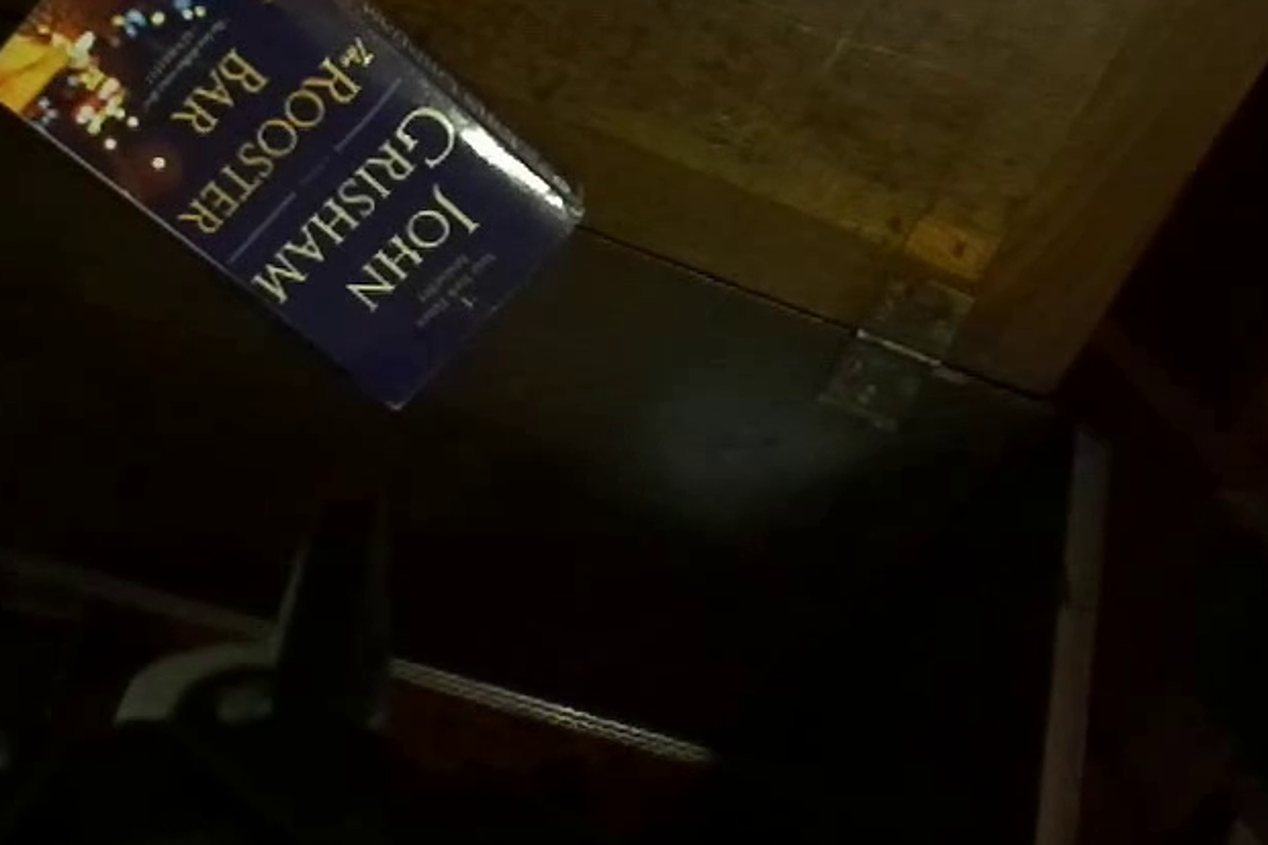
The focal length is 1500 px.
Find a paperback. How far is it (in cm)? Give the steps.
Pixel: (283, 125)
Opposite edges: (192, 250), (387, 19)
Apparent span = √((387 - 192)² + (250 - 19)²) = 302 px
Real span ≈ 10.9 cm
Distance = focal length · real span / apparent span = 1500 · 10.9 / 302 = 54.1 cm
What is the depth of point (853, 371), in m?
0.627
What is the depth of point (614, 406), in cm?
62.4
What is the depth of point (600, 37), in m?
0.551
